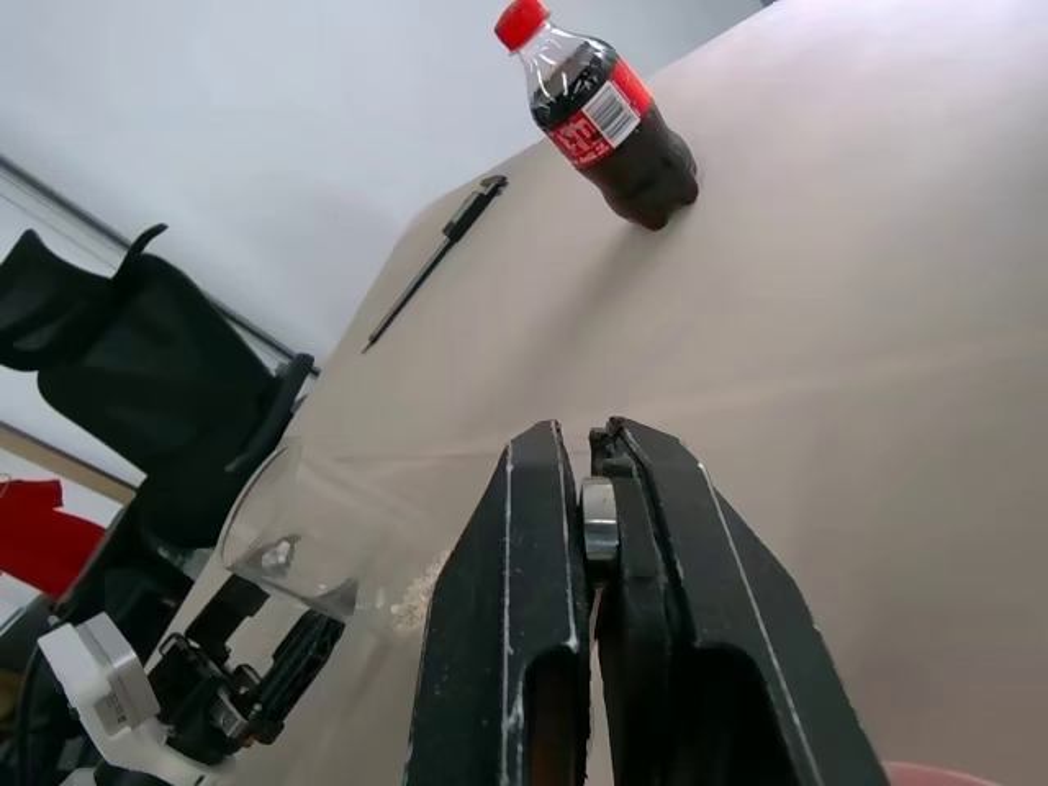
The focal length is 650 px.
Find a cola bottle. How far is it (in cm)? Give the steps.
Pixel: (591, 105)
Edge pixels: (554, 142), (635, 76)
Apparent size = sqrt((635 - 554)^2 + (142 - 76)^2) = 104 px
Real size ≈ 5.6 cm
Distance = focal length * real size / apparent size = 650 * 5.6 / 104 = 35.0 cm
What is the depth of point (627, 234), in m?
0.430
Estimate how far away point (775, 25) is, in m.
0.448
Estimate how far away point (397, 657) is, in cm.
34.2
